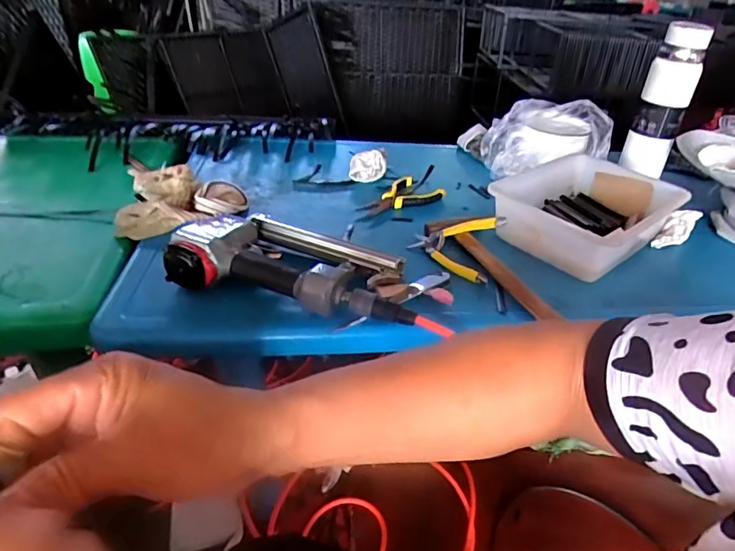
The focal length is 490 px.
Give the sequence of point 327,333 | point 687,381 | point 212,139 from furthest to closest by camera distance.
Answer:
point 212,139 → point 327,333 → point 687,381

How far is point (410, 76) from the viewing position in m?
2.02

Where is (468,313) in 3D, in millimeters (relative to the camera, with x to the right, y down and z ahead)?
(119, 45, 561)

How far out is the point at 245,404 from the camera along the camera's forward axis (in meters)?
0.23

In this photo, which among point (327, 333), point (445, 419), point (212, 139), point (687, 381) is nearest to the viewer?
point (687, 381)

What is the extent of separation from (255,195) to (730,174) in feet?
2.41

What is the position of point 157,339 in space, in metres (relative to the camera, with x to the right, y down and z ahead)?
(-0.214, 0.066, 0.527)

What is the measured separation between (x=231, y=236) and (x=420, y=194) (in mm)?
335

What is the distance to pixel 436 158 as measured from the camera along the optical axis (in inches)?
35.86

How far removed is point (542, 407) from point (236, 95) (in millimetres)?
1683

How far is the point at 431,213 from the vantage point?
75.2 cm

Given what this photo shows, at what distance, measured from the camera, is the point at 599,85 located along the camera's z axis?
5.559 feet

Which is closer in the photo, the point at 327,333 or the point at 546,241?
the point at 327,333

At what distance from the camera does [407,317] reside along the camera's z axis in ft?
1.70

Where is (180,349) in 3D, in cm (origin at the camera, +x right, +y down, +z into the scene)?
(-19.5, 7.8, 53.7)

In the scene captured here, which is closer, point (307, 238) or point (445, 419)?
point (445, 419)

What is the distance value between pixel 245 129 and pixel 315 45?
107.9cm

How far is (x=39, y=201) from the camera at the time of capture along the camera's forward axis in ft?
2.54

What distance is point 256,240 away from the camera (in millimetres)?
634

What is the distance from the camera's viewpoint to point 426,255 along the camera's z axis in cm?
65.9

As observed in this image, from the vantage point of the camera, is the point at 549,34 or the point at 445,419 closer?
the point at 445,419

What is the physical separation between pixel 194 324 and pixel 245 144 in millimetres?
526

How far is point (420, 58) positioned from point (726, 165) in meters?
1.43
